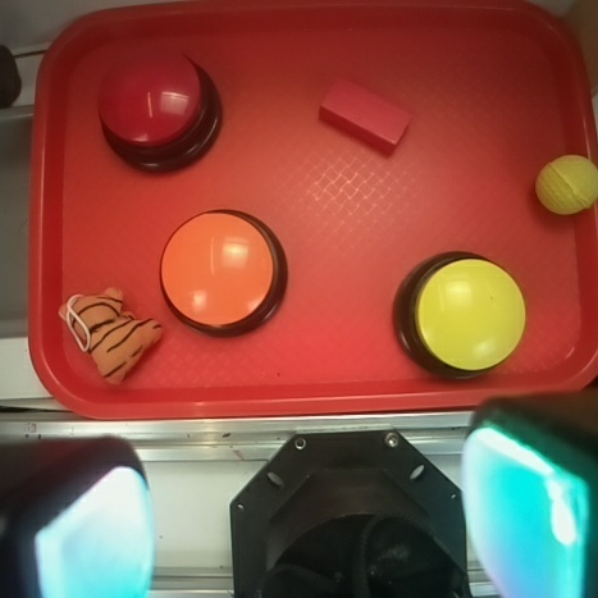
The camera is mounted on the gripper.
1. Do you know how wide the block is, in m?
0.032 metres
2. Give an estimate of the overall length of the block. Use m.
0.061 metres
3. I want to know how far the block is from the camera. Use m.
0.293 metres
